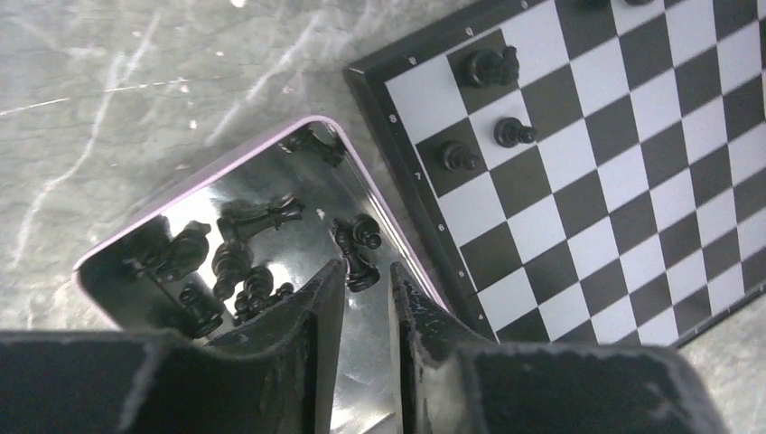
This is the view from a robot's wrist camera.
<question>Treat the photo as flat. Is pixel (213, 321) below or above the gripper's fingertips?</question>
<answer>below</answer>
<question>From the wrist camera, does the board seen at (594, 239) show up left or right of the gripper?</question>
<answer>right</answer>
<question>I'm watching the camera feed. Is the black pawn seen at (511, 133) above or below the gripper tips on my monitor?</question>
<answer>above</answer>
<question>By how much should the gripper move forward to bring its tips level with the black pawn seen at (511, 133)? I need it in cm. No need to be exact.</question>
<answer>around 8 centimeters</answer>
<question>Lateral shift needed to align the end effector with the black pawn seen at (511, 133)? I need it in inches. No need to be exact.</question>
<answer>right by 3 inches</answer>
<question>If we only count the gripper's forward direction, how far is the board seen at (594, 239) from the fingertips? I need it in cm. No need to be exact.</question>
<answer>around 6 centimeters</answer>
